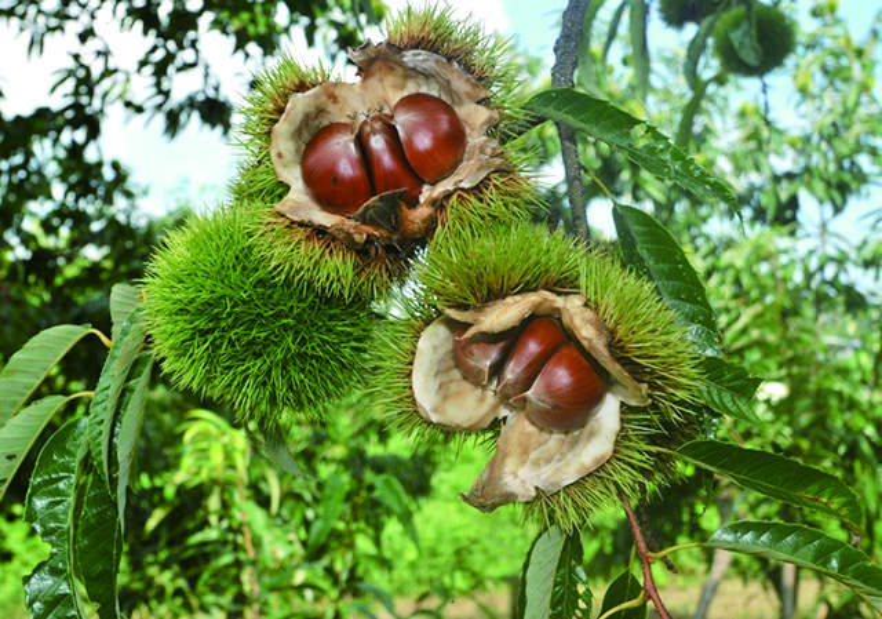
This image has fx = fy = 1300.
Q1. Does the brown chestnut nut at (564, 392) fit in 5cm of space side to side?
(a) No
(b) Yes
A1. (b) Yes

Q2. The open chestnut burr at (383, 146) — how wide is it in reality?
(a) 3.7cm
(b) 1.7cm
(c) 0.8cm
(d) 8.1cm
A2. (d) 8.1cm

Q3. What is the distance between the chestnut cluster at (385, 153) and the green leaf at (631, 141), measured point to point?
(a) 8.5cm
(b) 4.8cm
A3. (a) 8.5cm

